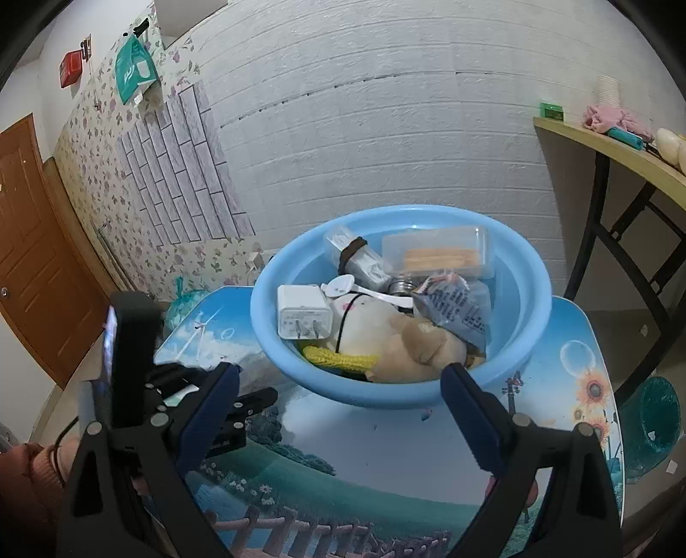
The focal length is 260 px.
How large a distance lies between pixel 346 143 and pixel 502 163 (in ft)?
1.346

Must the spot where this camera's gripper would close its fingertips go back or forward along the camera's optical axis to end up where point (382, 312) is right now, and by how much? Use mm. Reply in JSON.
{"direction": "forward", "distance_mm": 74}

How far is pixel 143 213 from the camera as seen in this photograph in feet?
3.160

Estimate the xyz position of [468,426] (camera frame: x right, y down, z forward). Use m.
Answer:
(0.047, 0.050, 0.078)

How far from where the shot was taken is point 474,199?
610mm

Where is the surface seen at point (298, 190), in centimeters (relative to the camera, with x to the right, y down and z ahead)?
(-12.3, -29.5, 73.8)

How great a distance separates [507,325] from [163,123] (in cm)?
110.3

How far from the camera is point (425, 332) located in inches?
5.58

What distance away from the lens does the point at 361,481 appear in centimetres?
16.1

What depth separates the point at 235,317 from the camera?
362mm

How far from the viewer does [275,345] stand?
16.3 cm

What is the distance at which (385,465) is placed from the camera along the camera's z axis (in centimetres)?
16.8

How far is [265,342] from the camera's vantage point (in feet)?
0.546

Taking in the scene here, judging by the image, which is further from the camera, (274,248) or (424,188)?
(274,248)

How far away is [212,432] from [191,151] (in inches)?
37.37

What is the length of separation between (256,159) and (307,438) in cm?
75.4

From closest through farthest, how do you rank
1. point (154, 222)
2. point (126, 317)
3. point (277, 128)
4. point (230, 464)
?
point (126, 317), point (230, 464), point (277, 128), point (154, 222)

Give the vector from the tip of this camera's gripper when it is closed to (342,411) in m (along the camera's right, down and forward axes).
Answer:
(0.001, 0.071, 0.086)

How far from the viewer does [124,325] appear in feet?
0.345

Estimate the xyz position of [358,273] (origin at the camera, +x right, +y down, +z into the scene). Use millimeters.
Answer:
(18, -16, 253)

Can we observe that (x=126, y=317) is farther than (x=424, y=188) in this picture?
No

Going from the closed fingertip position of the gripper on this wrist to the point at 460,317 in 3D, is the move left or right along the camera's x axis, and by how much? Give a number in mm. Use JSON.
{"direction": "right", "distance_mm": 69}

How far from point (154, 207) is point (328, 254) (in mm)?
1076

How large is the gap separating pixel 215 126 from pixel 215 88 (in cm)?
13.2

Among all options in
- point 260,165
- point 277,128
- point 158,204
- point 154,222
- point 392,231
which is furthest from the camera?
point 154,222

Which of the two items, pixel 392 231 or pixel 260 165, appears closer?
pixel 392 231

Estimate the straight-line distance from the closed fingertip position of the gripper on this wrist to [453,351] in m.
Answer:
0.064
